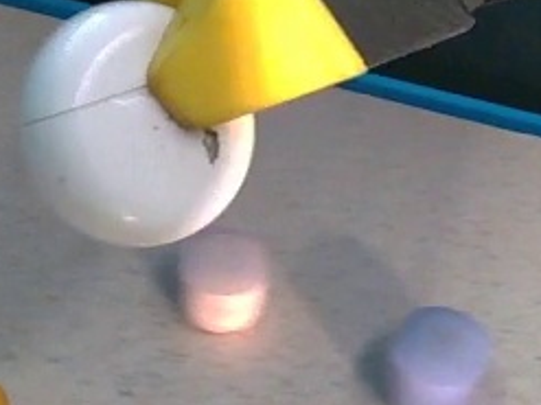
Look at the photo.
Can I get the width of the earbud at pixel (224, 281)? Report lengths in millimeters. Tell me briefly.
Roughly 42 millimetres.
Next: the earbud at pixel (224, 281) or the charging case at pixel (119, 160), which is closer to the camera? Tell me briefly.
It looks like the charging case is nearer.
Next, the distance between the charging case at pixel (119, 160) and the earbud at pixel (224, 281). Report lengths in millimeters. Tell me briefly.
~242 millimetres
